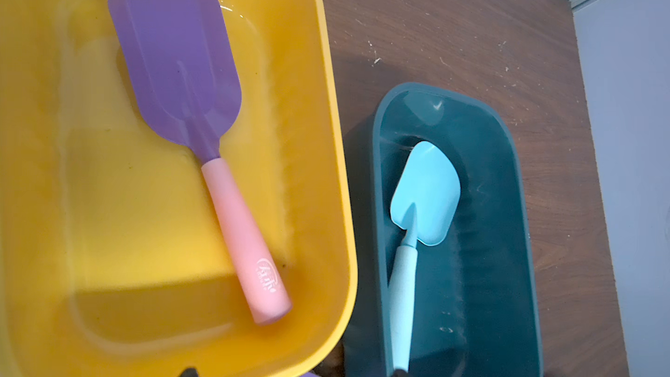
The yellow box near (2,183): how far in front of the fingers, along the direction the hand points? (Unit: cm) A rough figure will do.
5
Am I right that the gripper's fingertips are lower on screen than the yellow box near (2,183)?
yes
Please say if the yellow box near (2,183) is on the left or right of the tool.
left
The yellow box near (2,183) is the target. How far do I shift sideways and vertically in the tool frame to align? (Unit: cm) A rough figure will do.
11 left, 3 up
